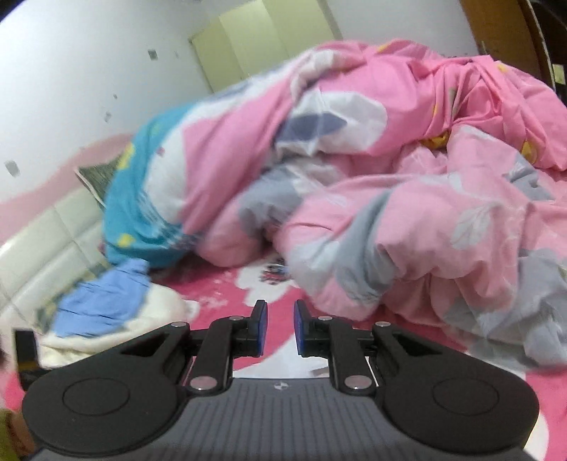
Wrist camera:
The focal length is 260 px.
depth reading for pixel [310, 96]: 17.4 inches
closest to lens, pixel [192, 217] or pixel [429, 314]: Pixel [429, 314]
farther item, pixel [213, 111] vs pixel [340, 340]: Pixel [213, 111]
pixel [144, 292]/pixel [430, 294] closer to camera: Pixel [430, 294]
spatial distance pixel [192, 217] to pixel [430, 294]: 17.8 inches
spatial distance pixel [213, 111] to pixel [144, 292]: 14.8 inches
